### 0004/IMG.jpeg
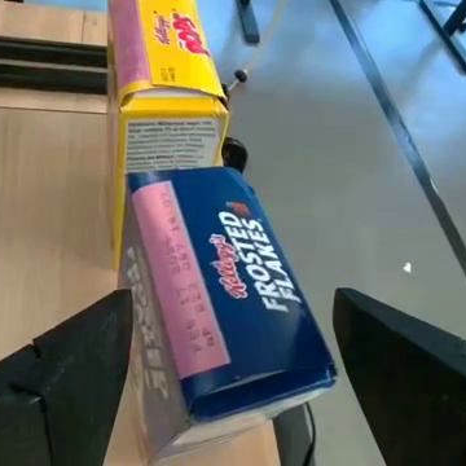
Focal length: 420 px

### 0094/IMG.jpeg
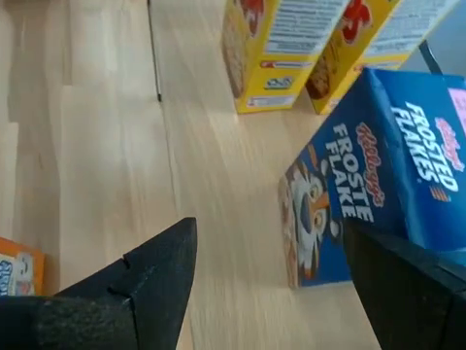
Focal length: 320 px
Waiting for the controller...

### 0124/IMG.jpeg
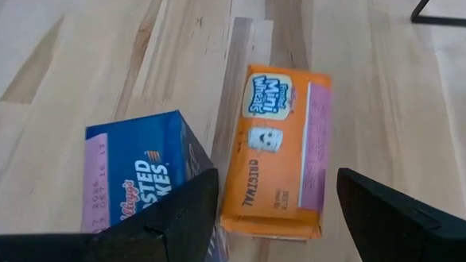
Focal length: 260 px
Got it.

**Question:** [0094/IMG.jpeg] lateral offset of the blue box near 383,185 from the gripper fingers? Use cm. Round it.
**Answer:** right by 4 centimeters

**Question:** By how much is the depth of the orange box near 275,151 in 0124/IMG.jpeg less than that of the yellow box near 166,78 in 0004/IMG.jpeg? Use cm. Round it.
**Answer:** 4 centimeters

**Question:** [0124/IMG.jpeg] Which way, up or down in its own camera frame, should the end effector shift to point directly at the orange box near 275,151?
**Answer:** up

